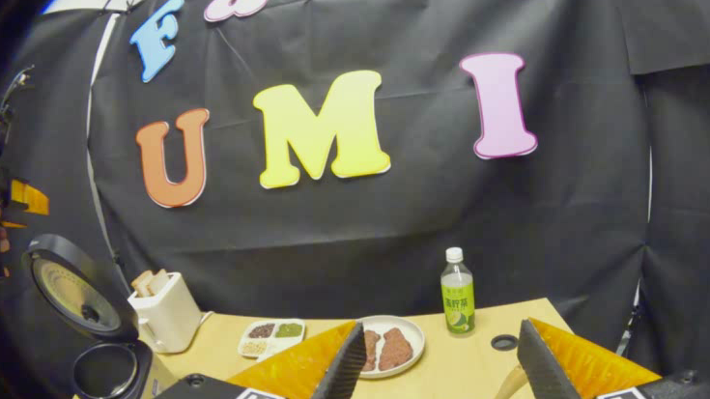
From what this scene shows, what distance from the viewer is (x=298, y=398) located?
8.0 cm

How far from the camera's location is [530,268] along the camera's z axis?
720 mm

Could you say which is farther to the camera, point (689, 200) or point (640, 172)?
point (640, 172)

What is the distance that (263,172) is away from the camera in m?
0.807

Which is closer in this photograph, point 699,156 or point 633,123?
point 699,156

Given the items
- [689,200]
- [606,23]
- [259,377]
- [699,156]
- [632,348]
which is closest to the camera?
[259,377]

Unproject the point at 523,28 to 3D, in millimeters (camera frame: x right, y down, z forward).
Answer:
(417, -545, 630)

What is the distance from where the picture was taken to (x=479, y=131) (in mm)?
700

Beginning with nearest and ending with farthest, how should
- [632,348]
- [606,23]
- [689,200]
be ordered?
1. [689,200]
2. [606,23]
3. [632,348]

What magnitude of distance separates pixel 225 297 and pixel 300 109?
0.660m

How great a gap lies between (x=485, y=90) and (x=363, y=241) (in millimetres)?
534

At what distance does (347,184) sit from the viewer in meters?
0.779

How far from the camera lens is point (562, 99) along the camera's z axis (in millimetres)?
644

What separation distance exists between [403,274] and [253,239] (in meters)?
0.425

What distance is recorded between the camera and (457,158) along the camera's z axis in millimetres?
719

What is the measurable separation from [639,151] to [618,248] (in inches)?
13.40

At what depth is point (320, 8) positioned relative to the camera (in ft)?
2.374

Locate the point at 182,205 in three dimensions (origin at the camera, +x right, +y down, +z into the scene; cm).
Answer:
(-54.2, 1.5, 84.2)

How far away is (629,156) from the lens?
59.8 cm

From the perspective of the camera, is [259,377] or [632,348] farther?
[632,348]

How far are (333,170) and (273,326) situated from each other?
0.465 m

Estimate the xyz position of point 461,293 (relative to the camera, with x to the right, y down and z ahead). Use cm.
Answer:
(18.7, 19.6, 51.6)

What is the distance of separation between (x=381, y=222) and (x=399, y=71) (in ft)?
1.441
